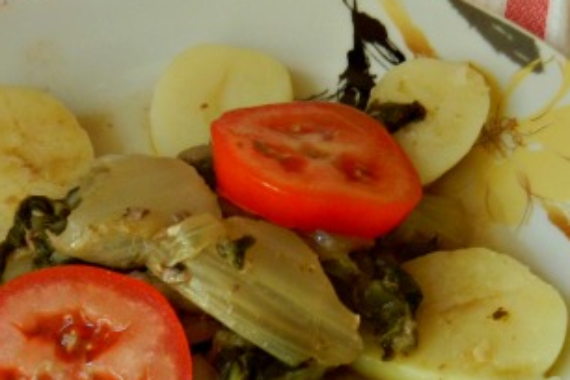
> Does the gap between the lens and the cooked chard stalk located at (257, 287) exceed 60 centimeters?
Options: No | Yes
No
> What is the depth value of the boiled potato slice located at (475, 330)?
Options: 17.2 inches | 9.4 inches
17.2 inches
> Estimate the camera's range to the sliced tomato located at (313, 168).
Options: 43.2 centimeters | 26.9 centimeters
43.2 centimeters
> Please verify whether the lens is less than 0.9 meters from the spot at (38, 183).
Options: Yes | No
Yes
